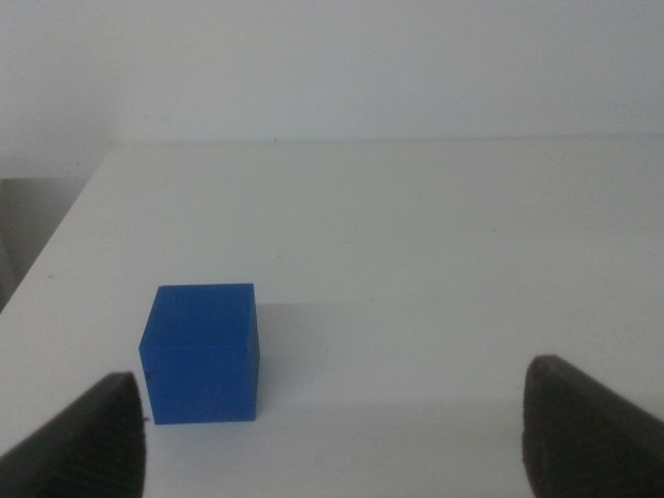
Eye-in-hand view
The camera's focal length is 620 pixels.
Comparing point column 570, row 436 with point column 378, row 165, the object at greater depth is point column 378, row 165.
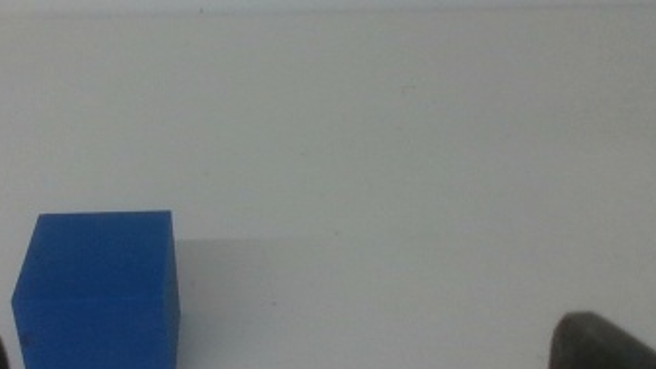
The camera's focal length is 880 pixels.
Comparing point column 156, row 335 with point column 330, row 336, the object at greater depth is point column 330, row 336.
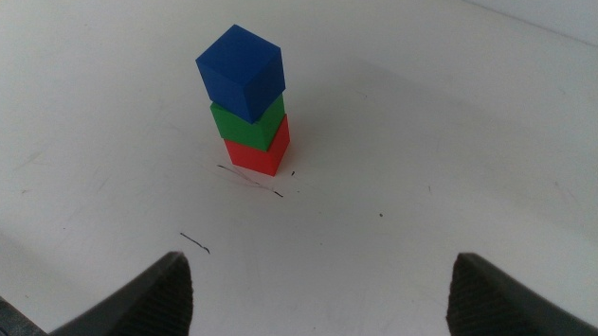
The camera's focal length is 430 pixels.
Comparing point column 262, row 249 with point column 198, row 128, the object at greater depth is point column 198, row 128.
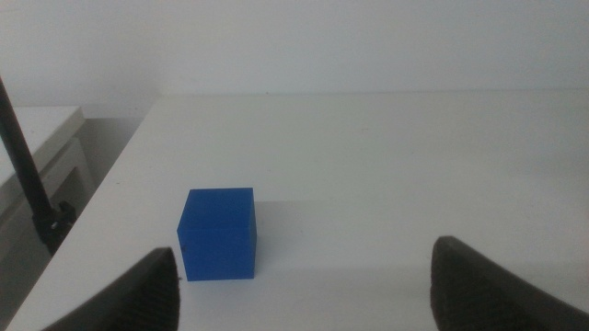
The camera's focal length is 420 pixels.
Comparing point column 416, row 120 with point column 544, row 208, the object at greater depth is point column 416, row 120.
